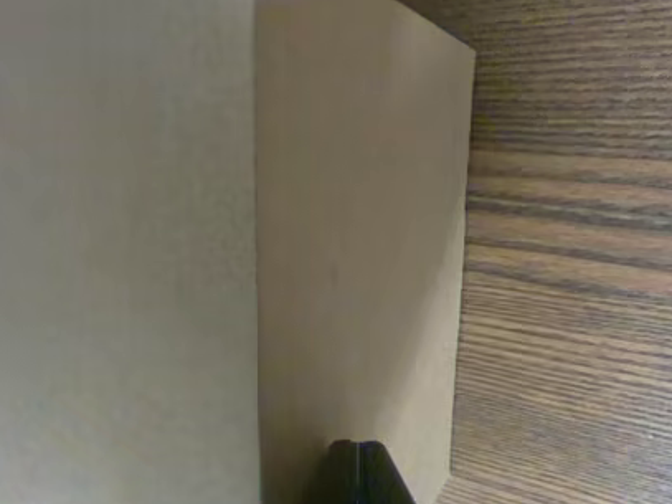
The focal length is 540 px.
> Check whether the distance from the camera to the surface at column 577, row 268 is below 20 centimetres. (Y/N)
Y
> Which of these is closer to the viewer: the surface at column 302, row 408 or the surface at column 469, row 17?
The surface at column 302, row 408
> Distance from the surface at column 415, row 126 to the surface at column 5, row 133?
7.9 centimetres
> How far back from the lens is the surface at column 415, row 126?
11.6 centimetres
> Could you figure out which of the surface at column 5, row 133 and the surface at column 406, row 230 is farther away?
The surface at column 406, row 230
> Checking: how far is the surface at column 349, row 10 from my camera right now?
8.7 centimetres
